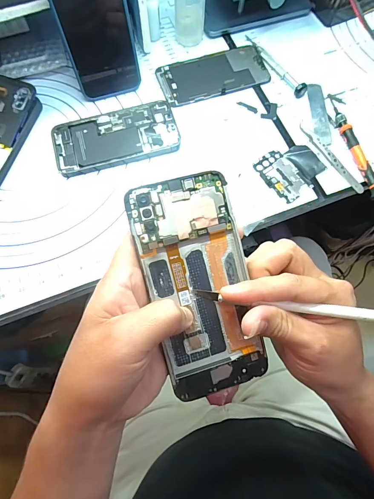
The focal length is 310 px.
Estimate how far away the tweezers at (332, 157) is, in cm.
36.7
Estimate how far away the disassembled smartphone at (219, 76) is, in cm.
40.2
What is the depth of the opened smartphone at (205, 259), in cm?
22.0
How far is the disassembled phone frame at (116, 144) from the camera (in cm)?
36.5
